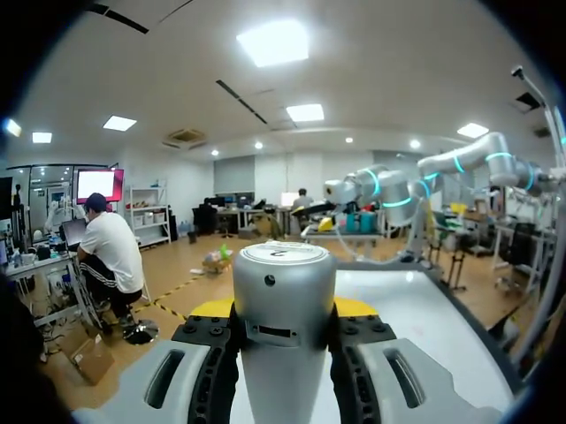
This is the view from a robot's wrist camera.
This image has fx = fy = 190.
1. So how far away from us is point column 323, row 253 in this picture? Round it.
9 cm.
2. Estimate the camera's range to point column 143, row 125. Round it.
247 cm.
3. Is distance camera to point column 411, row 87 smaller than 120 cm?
No.
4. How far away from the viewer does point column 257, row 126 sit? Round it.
359 cm.
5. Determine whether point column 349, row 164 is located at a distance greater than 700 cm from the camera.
No.
